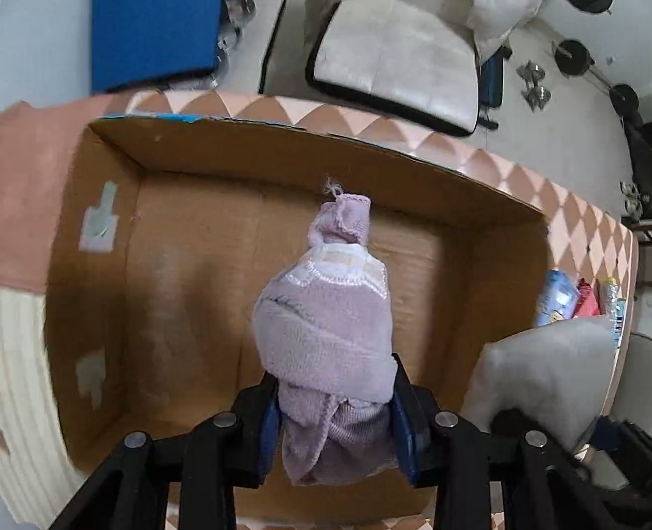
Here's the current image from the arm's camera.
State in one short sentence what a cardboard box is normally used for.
A cardboard box is normally used for storing or carrying things.
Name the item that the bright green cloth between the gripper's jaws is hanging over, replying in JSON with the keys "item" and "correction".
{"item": "cardboard box", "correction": "The cloth between the jaws is lilac, not bright green."}
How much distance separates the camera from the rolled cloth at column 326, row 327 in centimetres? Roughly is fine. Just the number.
8
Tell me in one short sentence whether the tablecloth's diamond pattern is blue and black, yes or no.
No, the diamonds are in brown and pale pinkish tones.
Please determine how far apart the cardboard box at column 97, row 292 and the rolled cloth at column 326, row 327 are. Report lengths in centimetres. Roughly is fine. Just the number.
22
